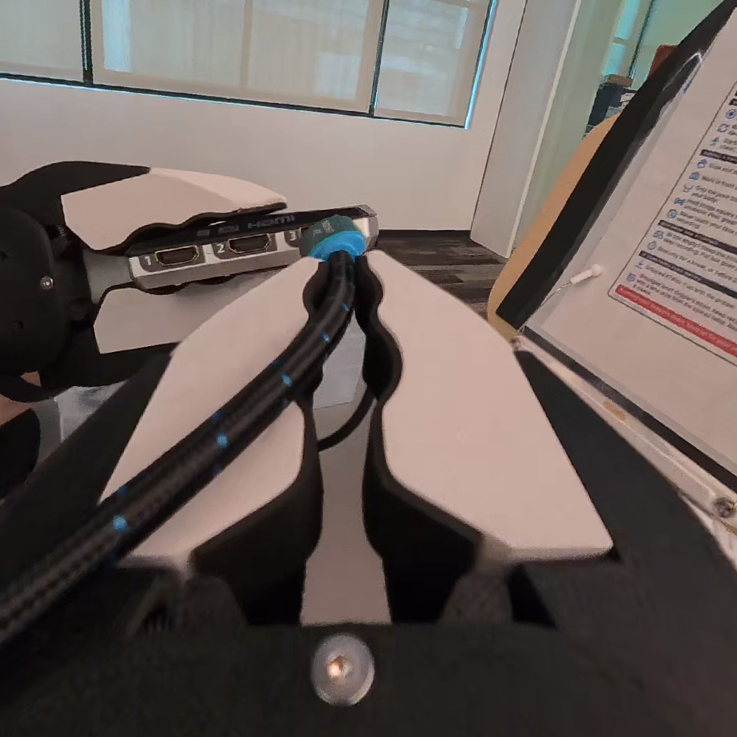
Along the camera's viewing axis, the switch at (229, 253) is 0.6ft out.
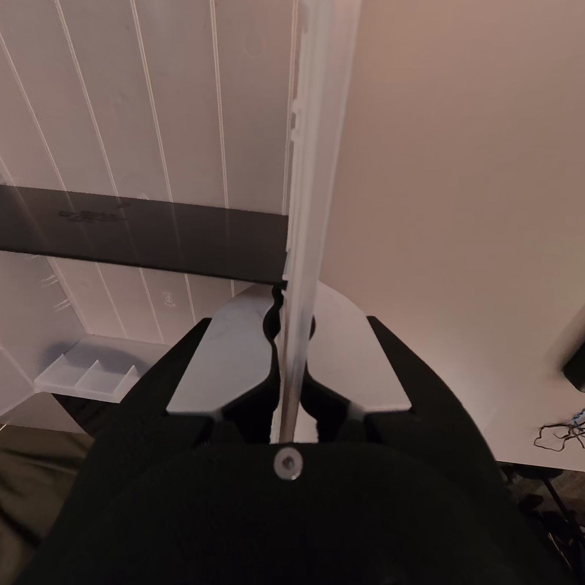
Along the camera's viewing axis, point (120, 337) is 0.7ft out.
